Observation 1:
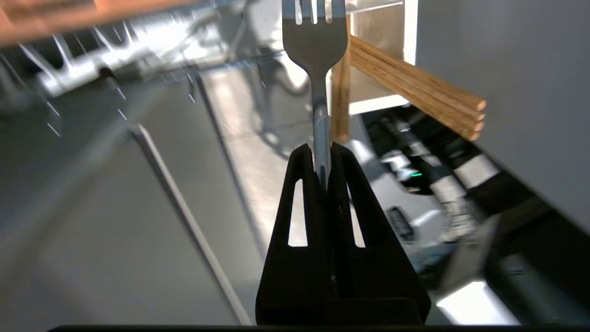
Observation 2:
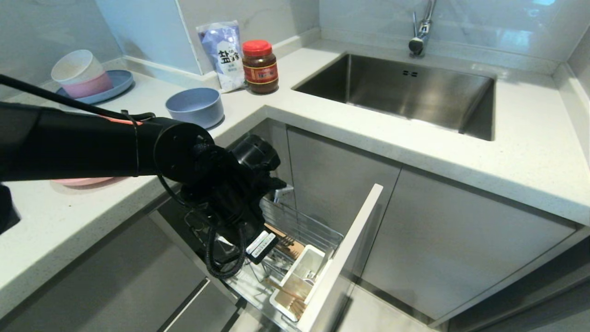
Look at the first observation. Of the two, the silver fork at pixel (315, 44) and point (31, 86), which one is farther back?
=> point (31, 86)
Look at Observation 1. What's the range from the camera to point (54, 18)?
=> 22.5 cm
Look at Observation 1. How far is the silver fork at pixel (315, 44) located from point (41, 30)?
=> 23.4 cm
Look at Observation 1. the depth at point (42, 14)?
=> 22.3 cm
